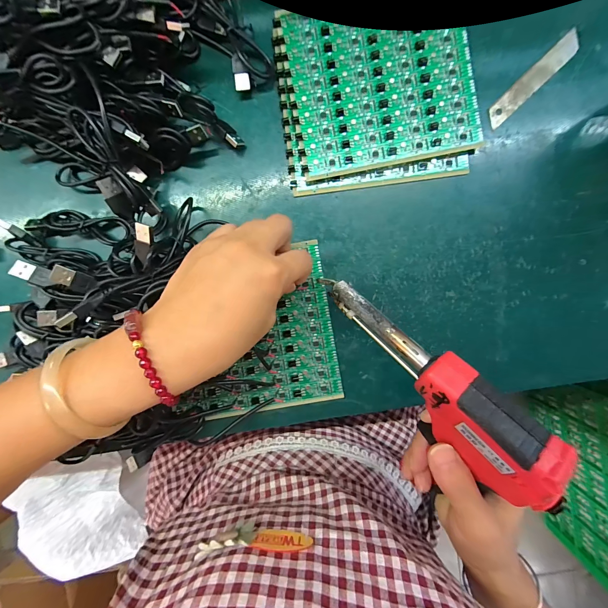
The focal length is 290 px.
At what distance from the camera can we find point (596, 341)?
261 millimetres

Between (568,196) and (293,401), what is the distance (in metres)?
0.30

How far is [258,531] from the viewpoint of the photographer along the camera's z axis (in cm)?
20.1

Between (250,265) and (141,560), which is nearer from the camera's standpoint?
(250,265)

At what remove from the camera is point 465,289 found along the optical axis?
10.19 inches

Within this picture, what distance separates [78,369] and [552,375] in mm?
361

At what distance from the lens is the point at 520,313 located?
25.8 centimetres

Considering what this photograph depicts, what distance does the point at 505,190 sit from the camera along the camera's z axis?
255mm

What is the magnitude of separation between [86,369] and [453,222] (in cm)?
29.1

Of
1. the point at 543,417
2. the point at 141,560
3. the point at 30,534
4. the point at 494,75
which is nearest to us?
the point at 141,560

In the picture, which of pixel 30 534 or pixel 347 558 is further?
pixel 30 534

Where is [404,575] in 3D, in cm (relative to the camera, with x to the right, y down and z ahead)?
(6.3, 17.2, 18.3)

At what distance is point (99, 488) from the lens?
1.589 feet

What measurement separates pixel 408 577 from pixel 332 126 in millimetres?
333

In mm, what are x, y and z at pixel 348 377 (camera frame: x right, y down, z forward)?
(40, 66, 262)

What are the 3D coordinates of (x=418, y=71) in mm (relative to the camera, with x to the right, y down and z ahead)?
(97, -195, 243)

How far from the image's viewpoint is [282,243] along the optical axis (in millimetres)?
212

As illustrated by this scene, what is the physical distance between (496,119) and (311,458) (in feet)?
1.21

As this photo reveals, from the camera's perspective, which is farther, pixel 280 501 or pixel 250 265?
pixel 280 501

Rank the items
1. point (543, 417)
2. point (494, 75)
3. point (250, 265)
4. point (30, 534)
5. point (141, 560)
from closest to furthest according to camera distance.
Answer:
point (250, 265)
point (141, 560)
point (494, 75)
point (30, 534)
point (543, 417)

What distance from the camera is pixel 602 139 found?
250 mm

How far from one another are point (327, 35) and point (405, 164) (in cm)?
12.4

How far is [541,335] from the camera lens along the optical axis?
0.26 meters
